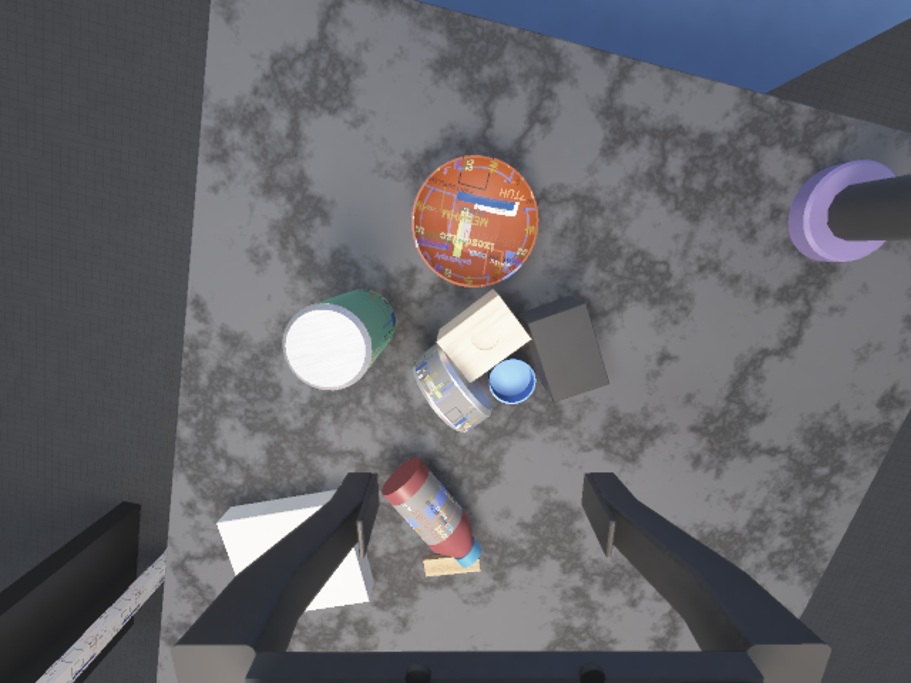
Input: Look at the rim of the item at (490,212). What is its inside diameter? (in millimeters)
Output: 110
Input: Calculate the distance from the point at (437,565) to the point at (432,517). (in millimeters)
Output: 108
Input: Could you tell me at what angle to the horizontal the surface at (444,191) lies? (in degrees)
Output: 41
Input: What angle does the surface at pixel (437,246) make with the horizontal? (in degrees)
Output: 41
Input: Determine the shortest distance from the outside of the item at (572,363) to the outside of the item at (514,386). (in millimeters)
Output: 5
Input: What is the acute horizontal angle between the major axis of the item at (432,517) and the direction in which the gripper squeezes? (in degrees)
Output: 53
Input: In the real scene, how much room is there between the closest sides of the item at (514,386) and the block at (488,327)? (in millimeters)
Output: 12
